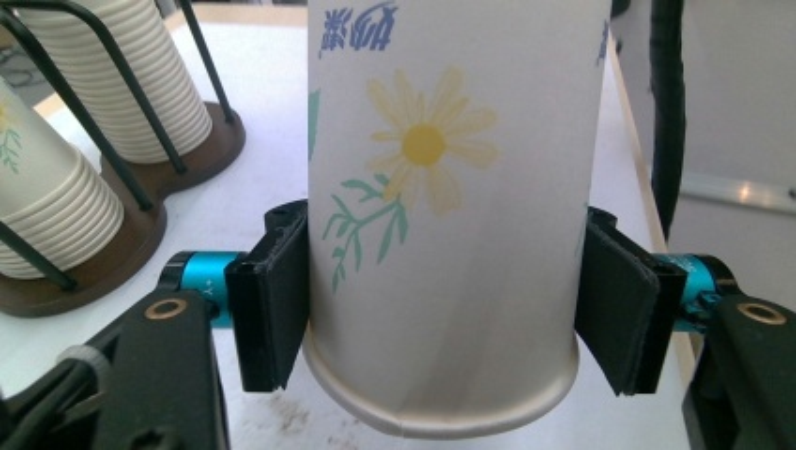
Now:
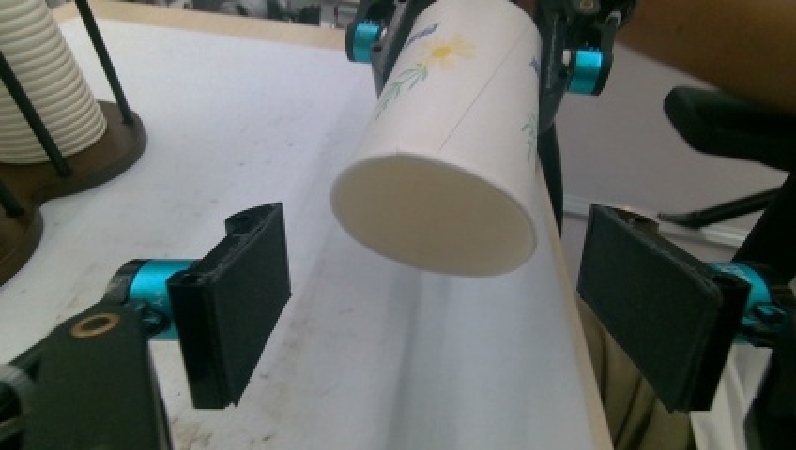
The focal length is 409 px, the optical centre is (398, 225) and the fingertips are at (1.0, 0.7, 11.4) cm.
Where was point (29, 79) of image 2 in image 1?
[152, 90]
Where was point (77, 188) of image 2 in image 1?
[192, 183]
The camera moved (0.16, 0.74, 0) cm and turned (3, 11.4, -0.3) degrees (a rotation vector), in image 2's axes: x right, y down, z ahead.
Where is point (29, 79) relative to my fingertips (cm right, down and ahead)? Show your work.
In image 1: (152, 90)
Lens distortion: small
With the camera's turn undone = (152, 90) rotated by (-3, -11.4, 0.3) degrees = (31, 92)
Parallax in y = 92 − 79 = 13 px
Pixels from centre = 92 − 225 = -133 px
Depth = (focal length × move down − pixels from centre × move ahead) ÷ parallax = (409 × 0.74 − (-133) × 0) ÷ 13 = (302.66 − 0) ÷ 13 = 302.66 ÷ 13 = 23.3 cm
Right of the camera ≈ -21.2 cm
Down from the camera ≈ -8.4 cm
Offset = (right, down, depth) − fingertips = (-21.2, -8.4, 23.3) − (1.0, 0.7, 11.4) = (-22.2, -9.1, 11.9) cm
If I closed now, would that point be between the fingertips? no
